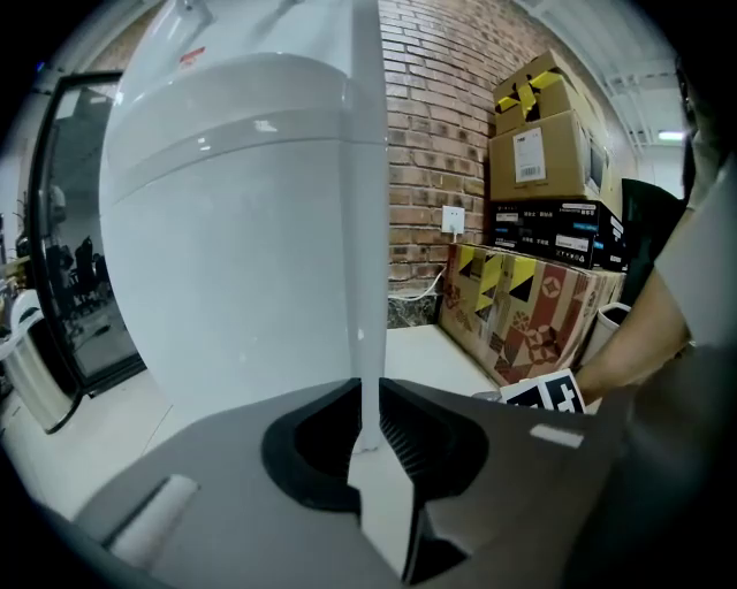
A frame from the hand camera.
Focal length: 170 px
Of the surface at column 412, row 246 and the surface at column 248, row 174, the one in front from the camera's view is the surface at column 248, row 174.
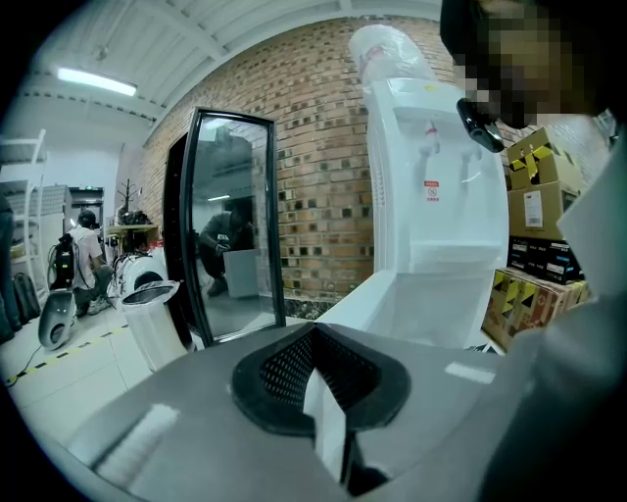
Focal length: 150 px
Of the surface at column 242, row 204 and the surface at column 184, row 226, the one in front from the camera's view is the surface at column 184, row 226.
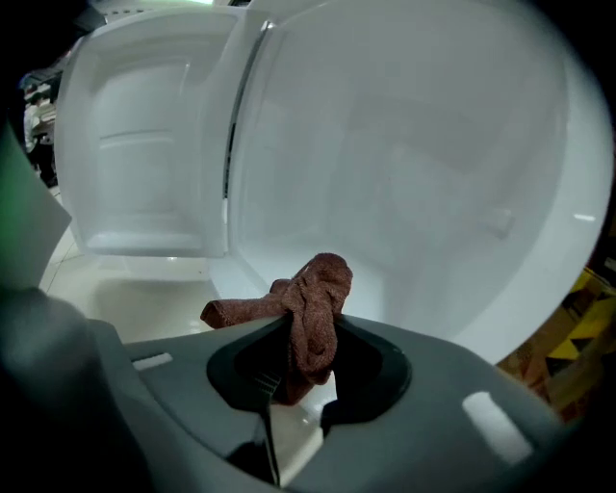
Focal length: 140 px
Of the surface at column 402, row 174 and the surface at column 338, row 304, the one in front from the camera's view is the surface at column 338, row 304.
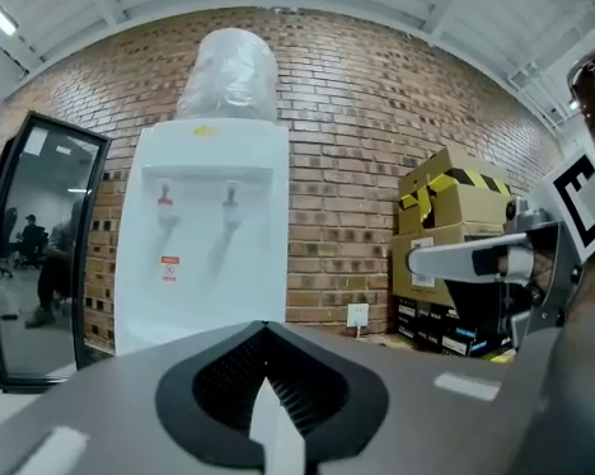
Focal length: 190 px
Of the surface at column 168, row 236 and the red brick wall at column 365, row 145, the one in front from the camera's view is the surface at column 168, row 236.
